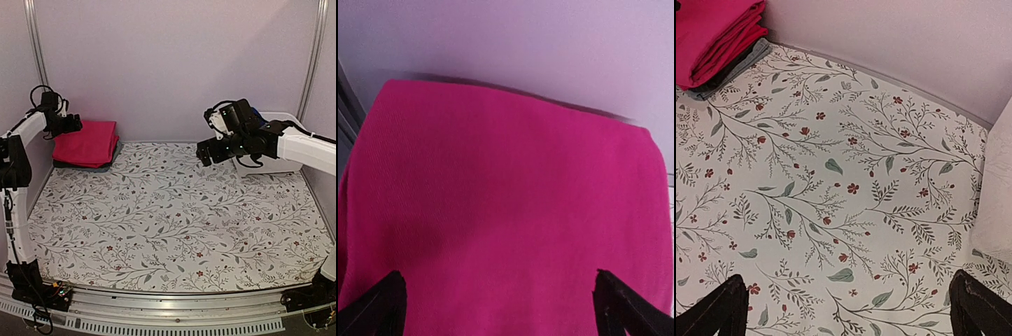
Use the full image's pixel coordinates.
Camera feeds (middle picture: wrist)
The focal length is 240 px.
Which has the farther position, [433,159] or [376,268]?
[433,159]

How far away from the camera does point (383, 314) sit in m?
0.070

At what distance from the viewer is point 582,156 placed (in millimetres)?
175

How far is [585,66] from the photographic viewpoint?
16.8cm

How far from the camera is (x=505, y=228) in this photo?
5.86 inches

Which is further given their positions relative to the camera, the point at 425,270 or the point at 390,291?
the point at 425,270

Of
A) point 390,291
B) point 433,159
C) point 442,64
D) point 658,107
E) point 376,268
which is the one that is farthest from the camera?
point 658,107

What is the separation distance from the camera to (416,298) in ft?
0.392

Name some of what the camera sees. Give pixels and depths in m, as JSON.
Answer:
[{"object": "magenta-pink garment", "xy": [501, 196], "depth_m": 0.153}]

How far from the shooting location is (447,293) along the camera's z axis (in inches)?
5.02

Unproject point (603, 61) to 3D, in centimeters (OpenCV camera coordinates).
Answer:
(7.6, -8.2, 16.2)

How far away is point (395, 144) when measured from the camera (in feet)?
0.464

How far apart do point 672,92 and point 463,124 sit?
192mm

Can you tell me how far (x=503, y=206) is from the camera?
15.2 cm

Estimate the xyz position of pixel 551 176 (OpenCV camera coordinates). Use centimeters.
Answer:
(3.2, 0.6, 16.6)

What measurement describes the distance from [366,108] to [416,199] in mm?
154

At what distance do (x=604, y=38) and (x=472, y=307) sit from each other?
20.0 centimetres

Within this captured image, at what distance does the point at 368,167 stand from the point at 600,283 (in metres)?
0.141
